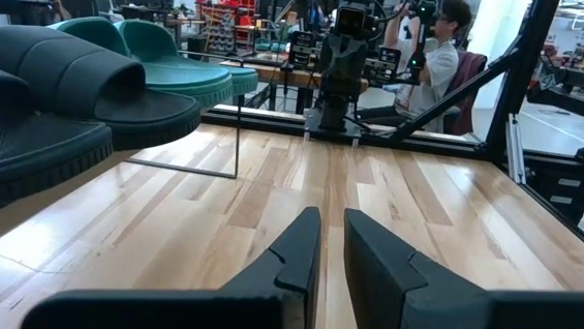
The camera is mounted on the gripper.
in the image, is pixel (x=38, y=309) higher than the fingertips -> No.
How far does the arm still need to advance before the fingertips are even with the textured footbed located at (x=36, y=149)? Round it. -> That'd be 5cm.
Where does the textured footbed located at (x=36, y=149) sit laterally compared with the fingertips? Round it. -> About 14cm to the left, I think.
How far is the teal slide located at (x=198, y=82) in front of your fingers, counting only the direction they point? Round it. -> 21cm ahead.
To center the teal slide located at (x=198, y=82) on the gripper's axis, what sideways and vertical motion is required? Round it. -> Translate 11cm to the left and 2cm up.
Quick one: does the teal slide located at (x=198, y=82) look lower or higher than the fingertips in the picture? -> In the picture, the teal slide located at (x=198, y=82) appears higher than the fingertips.
